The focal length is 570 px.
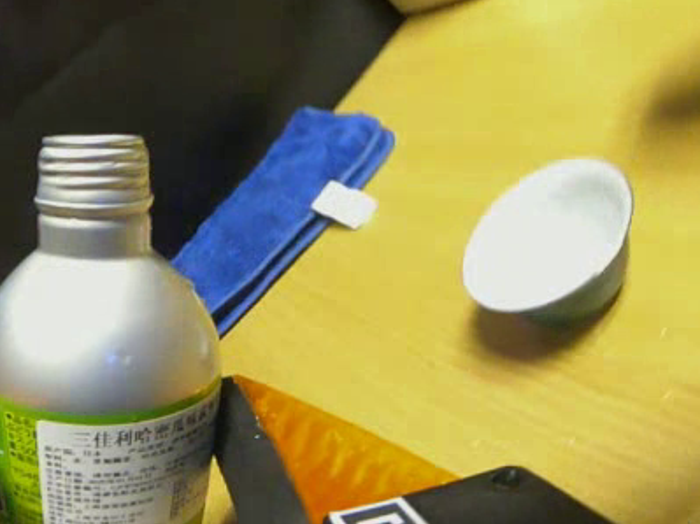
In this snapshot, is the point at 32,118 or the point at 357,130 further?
the point at 357,130

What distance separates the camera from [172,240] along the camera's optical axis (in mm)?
533

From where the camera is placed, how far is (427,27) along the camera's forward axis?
0.62 metres

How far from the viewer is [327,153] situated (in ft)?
1.75

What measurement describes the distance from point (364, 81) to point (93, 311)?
0.58 meters

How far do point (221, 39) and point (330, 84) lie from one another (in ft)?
0.48

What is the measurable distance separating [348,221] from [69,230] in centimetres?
35.9

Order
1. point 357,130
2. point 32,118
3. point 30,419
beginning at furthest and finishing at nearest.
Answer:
1. point 357,130
2. point 32,118
3. point 30,419

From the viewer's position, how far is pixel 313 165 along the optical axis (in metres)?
0.53

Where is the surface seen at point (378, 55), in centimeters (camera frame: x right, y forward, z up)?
(4.7, 64.1, 27.2)

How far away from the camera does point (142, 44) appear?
17.79 inches

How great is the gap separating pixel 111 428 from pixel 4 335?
1.28 inches

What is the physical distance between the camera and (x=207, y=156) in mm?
530

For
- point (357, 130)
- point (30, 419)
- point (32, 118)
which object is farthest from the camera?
point (357, 130)

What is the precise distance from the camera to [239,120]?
0.54 metres

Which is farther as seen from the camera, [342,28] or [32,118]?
[342,28]

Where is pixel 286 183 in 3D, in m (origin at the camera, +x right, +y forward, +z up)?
(-0.061, 0.538, 0.086)

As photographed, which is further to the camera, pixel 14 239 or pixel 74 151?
pixel 14 239

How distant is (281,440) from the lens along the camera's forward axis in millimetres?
122

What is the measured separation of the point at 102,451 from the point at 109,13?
0.46 metres

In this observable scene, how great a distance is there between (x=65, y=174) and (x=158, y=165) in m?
0.43

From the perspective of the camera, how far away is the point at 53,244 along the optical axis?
0.352ft

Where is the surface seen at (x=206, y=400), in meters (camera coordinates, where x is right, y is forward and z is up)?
(-0.030, 0.126, -0.037)
